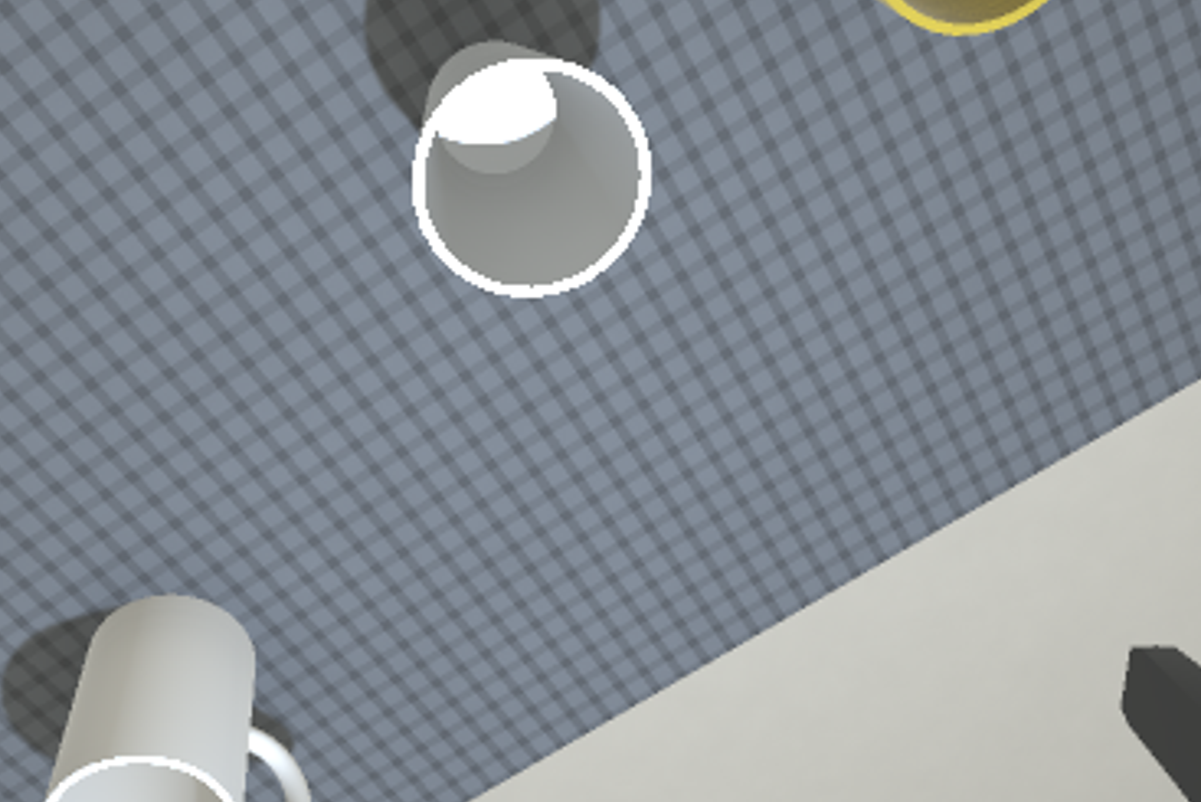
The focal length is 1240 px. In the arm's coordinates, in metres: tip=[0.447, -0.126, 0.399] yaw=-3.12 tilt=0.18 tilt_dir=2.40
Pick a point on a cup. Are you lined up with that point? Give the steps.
Cup: pixel (528, 171)
Where the gripper would land: (380, 30)
Error right in the picture ≈ 0.050 m
Error up in the picture ≈ -0.050 m
Picture right, in the arm's axes = (cos(yaw), sin(yaw)) = (cos(-3.12), sin(-3.12)) = (-1.000, -0.022)
Picture up, in the arm's axes = (-sin(yaw), cos(yaw)) = (0.022, -1.000)
Move = error right × picture right + error up × picture up = 0.050 × (-1.000, -0.022) + (-0.050) × (0.022, -1.000) = (-0.051, 0.049) m
Goal = tip + move = (0.447, -0.126) + (-0.051, 0.049) = (0.396, -0.077) m
Distance to move = √((-0.051)² + 0.049²) = 0.071 m
Lined up (within 0.02 m)? 0.071 ≥ 0.02, so no
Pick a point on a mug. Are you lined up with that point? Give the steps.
Mug: pixel (168, 711)
Where the gripper would land: (380, 30)
Error right in the picture ≈ -0.097 m
Error up in the picture ≈ -0.226 m
Picture right, in the arm's axes = (cos(yaw), sin(yaw)) = (cos(-3.12), sin(-3.12)) = (-1.000, -0.022)
Picture up, in the arm's axes = (-sin(yaw), cos(yaw)) = (0.022, -1.000)
Move = error right × picture right + error up × picture up = -0.097 × (-1.000, -0.022) + (-0.226) × (0.022, -1.000) = (0.092, 0.228) m
Goal = tip + move = (0.447, -0.126) + (0.092, 0.228) = (0.539, 0.102) m
Distance to move = √(0.092² + 0.228²) = 0.246 m
Lined up (within 0.02 m)? 0.246 ≥ 0.02, so no
